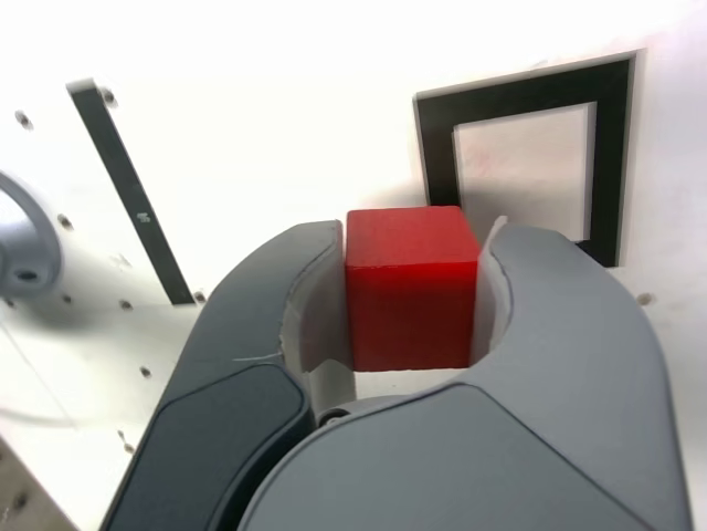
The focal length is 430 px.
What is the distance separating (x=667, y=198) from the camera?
210 millimetres

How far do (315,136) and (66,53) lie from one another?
144 millimetres

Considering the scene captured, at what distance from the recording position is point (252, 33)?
210mm

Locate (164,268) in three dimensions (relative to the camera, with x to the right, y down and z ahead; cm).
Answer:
(-12.7, 0.2, 29.4)

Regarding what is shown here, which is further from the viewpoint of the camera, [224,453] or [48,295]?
[48,295]

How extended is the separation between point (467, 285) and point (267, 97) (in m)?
0.161

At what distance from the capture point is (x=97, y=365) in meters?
0.362

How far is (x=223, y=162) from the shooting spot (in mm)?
247

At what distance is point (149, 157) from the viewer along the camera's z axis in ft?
0.836

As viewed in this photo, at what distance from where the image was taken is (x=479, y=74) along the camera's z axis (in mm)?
200

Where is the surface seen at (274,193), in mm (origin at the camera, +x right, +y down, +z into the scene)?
(-44, -42, 250)

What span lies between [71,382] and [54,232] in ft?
0.518

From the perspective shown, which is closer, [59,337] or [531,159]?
[531,159]

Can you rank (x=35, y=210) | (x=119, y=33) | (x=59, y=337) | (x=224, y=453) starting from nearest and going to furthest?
(x=224, y=453)
(x=119, y=33)
(x=35, y=210)
(x=59, y=337)

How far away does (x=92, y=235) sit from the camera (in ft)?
0.959

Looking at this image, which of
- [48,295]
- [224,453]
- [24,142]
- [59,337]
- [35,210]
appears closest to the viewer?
[224,453]

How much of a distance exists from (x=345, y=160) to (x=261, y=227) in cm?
6.8

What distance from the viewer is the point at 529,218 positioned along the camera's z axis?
0.748 ft

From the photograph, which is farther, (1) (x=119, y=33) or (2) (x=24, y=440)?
(2) (x=24, y=440)

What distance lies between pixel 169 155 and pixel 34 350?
0.245 metres

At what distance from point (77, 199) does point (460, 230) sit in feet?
0.856

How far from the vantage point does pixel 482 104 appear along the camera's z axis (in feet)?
0.674

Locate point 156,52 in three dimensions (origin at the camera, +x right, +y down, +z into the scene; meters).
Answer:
(-0.101, -0.112, 0.224)
